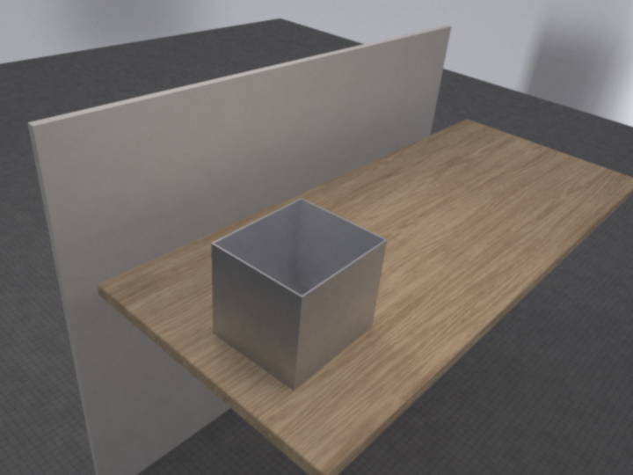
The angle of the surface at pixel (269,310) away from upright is 0 degrees.
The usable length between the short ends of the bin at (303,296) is 22.7 centimeters.
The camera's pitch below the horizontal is 33 degrees.
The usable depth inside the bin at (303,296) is 20.1 centimeters.
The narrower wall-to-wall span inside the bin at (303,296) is 19.8 centimeters.
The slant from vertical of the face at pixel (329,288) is 0 degrees.
